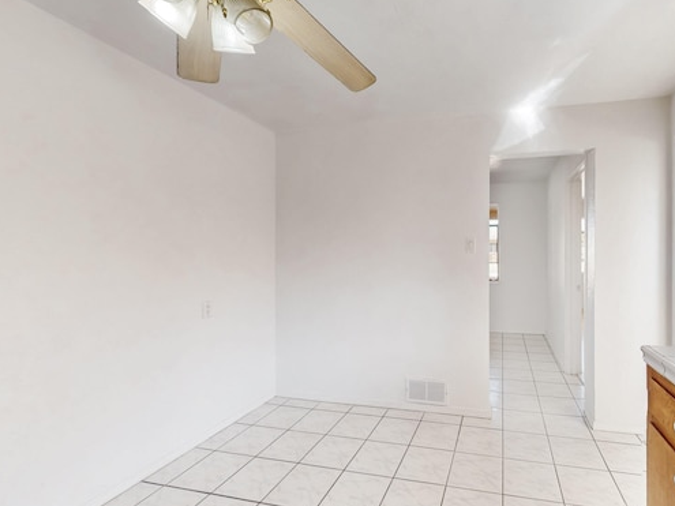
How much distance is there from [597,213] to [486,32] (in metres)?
1.64

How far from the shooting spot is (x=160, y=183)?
2542 mm

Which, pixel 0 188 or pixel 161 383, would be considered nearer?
pixel 0 188

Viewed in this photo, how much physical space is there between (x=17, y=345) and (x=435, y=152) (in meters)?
2.84

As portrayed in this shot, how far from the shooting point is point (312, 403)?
357cm

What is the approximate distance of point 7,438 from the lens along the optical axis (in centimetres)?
178

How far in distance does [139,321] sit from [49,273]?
57cm

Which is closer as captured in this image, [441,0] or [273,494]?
[441,0]

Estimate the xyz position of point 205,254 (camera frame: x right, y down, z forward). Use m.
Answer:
(-0.90, 0.01, 2.89)

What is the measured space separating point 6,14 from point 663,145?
3.70 metres

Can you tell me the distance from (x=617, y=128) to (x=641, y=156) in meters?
0.25

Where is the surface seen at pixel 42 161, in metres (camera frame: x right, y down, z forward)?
(-1.30, -0.41, 1.91)

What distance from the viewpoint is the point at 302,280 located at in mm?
3658

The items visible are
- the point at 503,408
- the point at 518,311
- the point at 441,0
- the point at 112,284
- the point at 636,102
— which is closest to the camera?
the point at 441,0

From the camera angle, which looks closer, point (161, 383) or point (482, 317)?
point (161, 383)

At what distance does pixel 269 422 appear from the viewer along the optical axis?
3190 millimetres

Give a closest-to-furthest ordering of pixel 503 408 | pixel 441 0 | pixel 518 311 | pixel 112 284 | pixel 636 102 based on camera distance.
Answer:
pixel 441 0
pixel 112 284
pixel 636 102
pixel 503 408
pixel 518 311

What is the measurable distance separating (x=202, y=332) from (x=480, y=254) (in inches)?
83.1

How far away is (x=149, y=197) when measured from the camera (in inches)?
96.8

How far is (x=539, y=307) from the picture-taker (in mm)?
6068

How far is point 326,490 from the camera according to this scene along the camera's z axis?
2.26m

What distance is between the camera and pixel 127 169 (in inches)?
91.5

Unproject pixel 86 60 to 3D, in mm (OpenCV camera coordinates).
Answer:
(-1228, -946, 2097)
